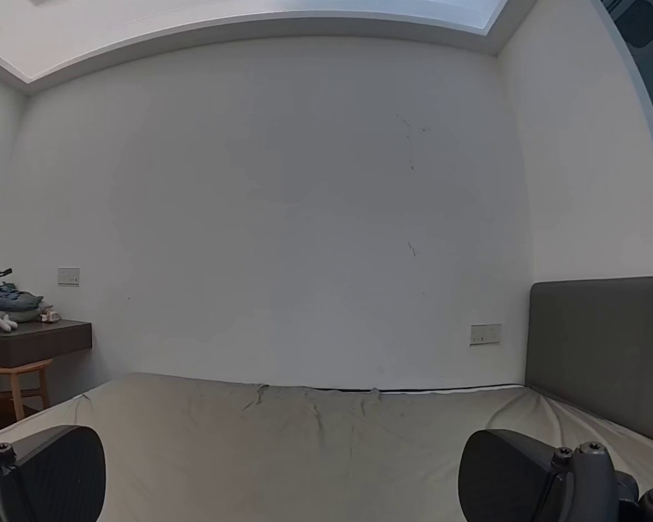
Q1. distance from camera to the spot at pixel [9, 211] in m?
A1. 1.37 m

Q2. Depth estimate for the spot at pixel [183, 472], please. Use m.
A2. 0.59 m

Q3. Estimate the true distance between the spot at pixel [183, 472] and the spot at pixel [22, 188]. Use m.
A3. 2.08 m

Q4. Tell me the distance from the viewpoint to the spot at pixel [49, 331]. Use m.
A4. 1.02 m

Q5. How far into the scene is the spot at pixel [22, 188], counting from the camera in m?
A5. 1.38 m

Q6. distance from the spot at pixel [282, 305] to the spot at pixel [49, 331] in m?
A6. 1.10 m

